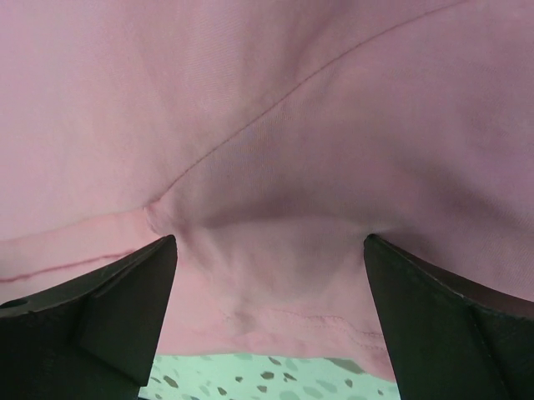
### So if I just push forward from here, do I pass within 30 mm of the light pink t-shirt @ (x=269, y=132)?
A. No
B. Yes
A.

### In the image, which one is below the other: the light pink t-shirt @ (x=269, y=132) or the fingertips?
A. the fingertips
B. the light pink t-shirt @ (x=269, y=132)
A.

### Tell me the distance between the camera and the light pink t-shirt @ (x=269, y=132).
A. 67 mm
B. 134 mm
B.

